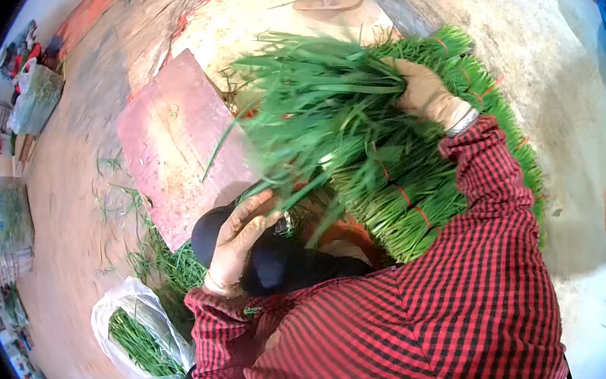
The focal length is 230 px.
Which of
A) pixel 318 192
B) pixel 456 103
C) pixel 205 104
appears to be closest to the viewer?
pixel 456 103

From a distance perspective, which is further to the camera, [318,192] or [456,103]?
[318,192]

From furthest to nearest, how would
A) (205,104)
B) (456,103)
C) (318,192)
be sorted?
(318,192) → (205,104) → (456,103)

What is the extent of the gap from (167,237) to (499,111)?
1.053 meters

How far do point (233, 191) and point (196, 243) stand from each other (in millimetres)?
149

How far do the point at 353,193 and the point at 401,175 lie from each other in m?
0.134

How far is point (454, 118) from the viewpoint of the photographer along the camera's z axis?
9.80 inches

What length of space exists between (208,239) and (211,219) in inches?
1.48

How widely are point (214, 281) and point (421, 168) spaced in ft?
1.712

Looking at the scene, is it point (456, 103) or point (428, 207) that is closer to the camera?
point (456, 103)

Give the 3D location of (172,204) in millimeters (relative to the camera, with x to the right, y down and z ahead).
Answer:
(-318, 35, 495)

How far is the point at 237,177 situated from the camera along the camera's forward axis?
0.492m

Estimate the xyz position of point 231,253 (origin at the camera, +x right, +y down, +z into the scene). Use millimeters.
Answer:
(-96, 85, 289)

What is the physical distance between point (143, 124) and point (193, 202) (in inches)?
11.06

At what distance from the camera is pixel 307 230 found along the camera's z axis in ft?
2.653

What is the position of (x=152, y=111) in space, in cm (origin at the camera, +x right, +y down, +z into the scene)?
(-41.5, -21.3, 50.5)

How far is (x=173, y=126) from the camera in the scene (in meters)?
0.501

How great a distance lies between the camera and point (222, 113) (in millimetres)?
490

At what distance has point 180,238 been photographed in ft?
1.638

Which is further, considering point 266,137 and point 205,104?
point 205,104

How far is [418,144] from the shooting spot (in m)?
0.507

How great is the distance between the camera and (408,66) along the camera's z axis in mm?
278

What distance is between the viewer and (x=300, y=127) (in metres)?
0.304
